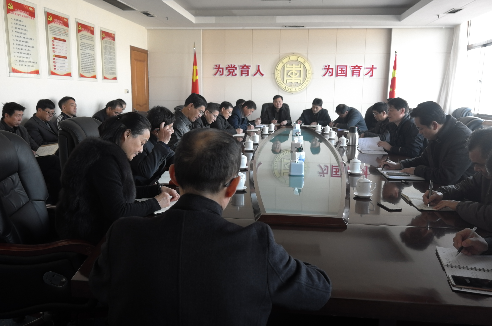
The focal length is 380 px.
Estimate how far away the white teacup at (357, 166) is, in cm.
297.0
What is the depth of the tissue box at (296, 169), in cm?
283.4
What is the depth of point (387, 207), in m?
2.166
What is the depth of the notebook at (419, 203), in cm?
211.6
